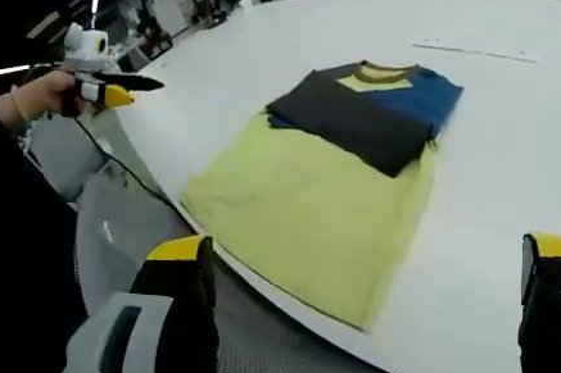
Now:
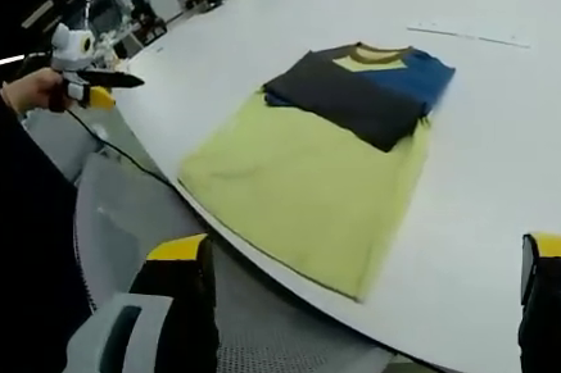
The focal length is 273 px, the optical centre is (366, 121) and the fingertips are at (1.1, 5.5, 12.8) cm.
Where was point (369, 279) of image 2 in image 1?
[374, 308]
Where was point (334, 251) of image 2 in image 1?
[338, 280]
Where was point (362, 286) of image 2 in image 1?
[367, 316]
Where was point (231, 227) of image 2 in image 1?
[234, 253]
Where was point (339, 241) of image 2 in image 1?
[343, 270]
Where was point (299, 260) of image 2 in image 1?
[303, 289]
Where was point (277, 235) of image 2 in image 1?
[280, 262]
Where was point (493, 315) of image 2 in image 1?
[498, 340]
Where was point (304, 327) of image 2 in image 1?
[308, 354]
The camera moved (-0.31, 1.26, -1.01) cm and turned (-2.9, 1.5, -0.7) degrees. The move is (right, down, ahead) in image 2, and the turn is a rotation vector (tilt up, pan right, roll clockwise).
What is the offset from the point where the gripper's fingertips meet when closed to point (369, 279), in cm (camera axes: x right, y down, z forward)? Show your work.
In image 1: (374, 308)
Lens distortion: too large to triangulate
Depth ≈ 22.9 cm
Right of the camera ≈ 0.2 cm
Down from the camera ≈ 15.1 cm
Offset = (right, down, depth) - fingertips = (0.2, 15.1, 22.9) - (1.1, 5.5, 12.8) = (-0.9, 9.6, 10.1) cm
Between the fingers? no
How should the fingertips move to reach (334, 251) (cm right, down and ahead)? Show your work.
In image 1: (338, 280)
Lens distortion: too large to triangulate
Depth ≈ 25.7 cm
Right of the camera ≈ -3.3 cm
Down from the camera ≈ 13.5 cm
Offset = (right, down, depth) - fingertips = (-3.3, 13.5, 25.7) - (1.1, 5.5, 12.8) = (-4.4, 8.0, 12.9) cm
Between the fingers? no
